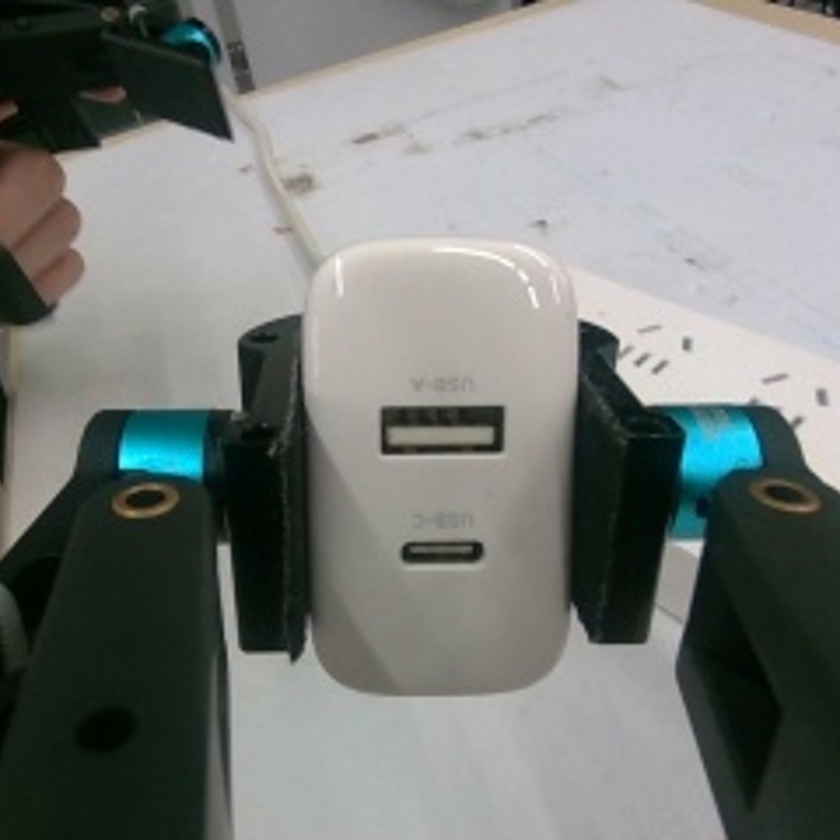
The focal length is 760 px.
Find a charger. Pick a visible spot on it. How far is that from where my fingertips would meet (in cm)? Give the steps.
Where the fingertips would meet: pixel (420, 463), depth ~ 11.2 cm
Charger: pixel (435, 463), depth ~ 8.8 cm
Forward = object depth - fingertip depth = 8.8 - 11.2 = -2.4 cm
Right of the fingertips ~ 0.0 cm
Down from the fingertips ~ -0.1 cm
Distance = sqrt(forward**2 + right**2 + down**2) = sqrt((-2.4)**2 + 0.0**2 + (-0.1)**2) = 2.4 cm
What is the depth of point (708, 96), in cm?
43.9
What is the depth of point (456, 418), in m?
0.09
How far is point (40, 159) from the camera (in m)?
0.25
